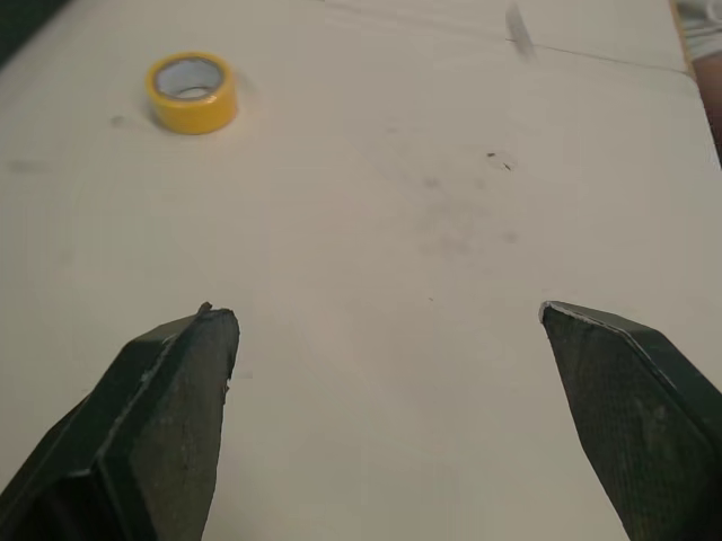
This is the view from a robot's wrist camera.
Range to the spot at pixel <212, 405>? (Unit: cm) about 8.4 centimeters
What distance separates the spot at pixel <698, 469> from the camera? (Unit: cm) about 5.7 centimeters
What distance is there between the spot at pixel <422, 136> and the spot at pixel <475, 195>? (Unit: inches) about 1.9 inches
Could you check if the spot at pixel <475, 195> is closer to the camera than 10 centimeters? nope
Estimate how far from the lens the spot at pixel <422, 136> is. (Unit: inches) about 10.0 inches
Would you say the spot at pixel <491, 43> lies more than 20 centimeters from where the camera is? yep
